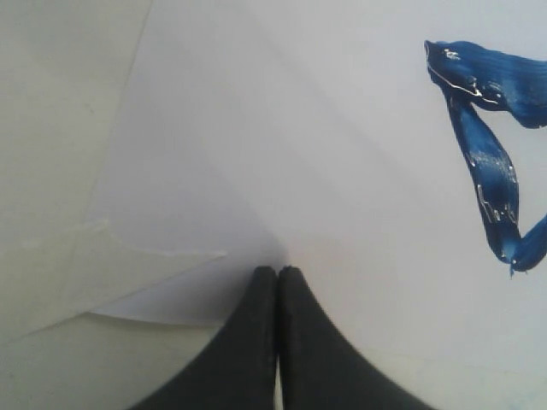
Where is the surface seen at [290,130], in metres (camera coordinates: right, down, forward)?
(0.006, -0.018, 0.139)

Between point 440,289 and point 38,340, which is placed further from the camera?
point 440,289

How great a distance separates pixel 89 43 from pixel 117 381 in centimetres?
9.1

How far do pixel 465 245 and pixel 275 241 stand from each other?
0.277 ft

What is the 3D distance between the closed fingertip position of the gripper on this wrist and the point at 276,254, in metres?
0.02

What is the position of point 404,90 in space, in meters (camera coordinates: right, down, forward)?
(0.050, -0.036, 0.160)

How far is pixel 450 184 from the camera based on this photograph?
168 millimetres

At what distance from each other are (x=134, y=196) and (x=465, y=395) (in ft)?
0.49

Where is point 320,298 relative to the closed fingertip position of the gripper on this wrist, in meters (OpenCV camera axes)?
(0.014, 0.006, 0.022)

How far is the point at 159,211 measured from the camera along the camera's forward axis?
120 millimetres

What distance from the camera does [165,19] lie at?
0.402ft

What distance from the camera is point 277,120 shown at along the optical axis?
137 mm

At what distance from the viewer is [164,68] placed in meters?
0.12

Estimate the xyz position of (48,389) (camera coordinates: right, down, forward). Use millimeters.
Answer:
(-57, 52, 108)

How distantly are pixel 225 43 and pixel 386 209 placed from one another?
0.08m

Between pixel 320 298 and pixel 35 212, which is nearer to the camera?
pixel 35 212

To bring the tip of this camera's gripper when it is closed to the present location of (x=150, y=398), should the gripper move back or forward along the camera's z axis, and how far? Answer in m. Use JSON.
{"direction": "back", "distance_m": 0.059}

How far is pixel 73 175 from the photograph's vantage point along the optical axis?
11.1cm

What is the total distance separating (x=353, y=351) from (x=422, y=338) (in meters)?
0.10

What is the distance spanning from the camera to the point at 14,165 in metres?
0.10

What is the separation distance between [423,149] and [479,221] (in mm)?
41

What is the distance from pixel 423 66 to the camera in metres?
0.16

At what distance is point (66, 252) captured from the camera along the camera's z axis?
0.361 feet

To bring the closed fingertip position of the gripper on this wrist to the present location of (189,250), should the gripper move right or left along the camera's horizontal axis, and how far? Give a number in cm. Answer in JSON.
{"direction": "left", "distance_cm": 2.6}

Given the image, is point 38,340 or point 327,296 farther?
point 327,296

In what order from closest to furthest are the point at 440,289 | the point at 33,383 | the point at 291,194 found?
1. the point at 33,383
2. the point at 291,194
3. the point at 440,289

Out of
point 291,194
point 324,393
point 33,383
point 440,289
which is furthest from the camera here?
point 440,289
